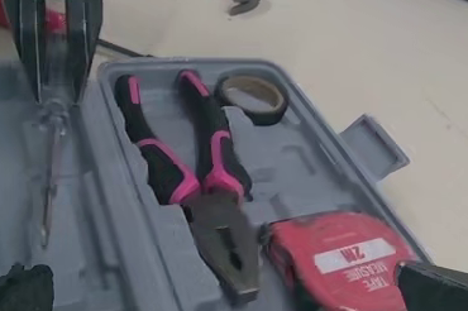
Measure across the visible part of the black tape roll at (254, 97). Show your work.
Physical span ≈ 4.2 cm
Endpoints: (223, 79), (283, 114)
Span in pixels = √((283 − 223)² + (114 − 79)²) = 69 px
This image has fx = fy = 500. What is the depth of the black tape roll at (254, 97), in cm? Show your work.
Depth = focal length × physical span ÷ span in pixels = 500 × 4.2 ÷ 69 = 30.4 cm
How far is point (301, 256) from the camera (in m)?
0.205
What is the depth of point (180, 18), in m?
0.389
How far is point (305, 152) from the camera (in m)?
0.264
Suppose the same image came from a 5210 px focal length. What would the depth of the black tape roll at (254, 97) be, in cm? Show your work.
Depth = focal length × physical span ÷ span in pixels = 5210 × 4.2 ÷ 69 = 317.1 cm
